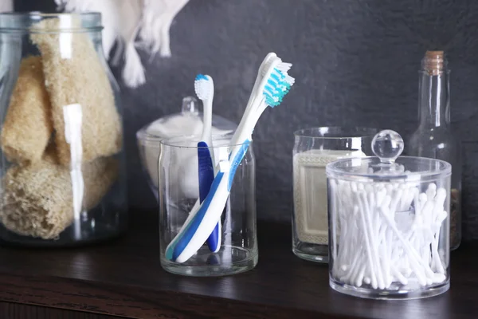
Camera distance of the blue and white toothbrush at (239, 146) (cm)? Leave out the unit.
88
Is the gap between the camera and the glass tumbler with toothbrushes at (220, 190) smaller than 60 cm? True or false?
false
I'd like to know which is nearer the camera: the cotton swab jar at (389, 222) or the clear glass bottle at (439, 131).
cotton swab jar
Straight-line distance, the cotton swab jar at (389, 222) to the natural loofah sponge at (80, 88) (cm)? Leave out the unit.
32
